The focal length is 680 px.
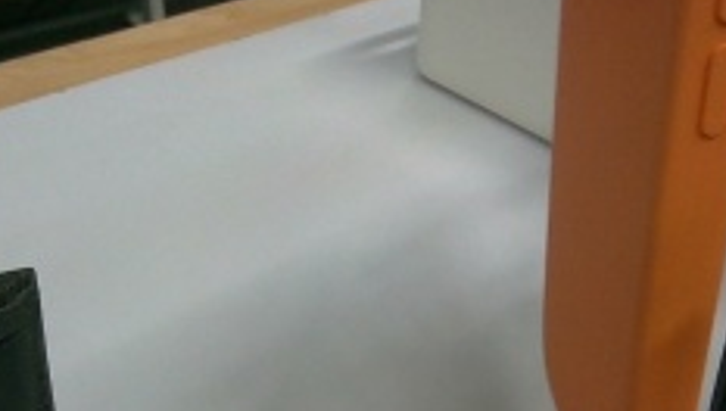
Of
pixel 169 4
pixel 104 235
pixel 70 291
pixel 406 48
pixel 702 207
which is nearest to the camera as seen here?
pixel 702 207

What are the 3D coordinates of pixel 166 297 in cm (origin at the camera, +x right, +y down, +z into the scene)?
(-7.9, 3.7, 26.7)

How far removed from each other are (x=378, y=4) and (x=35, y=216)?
1.038 feet

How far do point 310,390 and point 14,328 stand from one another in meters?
0.171

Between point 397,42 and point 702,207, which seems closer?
point 702,207

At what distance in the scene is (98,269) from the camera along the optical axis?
0.276 metres

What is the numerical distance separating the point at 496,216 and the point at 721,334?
4.19 inches

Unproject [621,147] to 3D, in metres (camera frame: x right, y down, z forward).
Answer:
(0.043, -0.009, 0.118)

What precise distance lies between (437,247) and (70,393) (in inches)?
6.49

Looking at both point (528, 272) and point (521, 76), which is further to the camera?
point (521, 76)

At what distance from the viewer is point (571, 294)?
0.490ft

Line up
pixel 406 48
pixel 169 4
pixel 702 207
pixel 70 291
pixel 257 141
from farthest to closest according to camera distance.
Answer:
pixel 169 4
pixel 406 48
pixel 257 141
pixel 70 291
pixel 702 207

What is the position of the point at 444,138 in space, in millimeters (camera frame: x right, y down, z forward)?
(44, -36, 381)

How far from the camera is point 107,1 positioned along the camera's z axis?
203.3 centimetres

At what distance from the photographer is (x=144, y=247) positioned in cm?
28.9

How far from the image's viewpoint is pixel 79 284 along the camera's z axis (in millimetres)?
269

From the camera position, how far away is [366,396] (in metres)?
0.237

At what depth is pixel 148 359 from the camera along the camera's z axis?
0.241m

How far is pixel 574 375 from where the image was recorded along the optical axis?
0.145 metres

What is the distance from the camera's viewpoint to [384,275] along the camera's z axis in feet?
0.947

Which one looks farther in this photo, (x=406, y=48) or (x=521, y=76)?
(x=406, y=48)

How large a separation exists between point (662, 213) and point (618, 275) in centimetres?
1.8

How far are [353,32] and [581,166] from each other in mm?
359
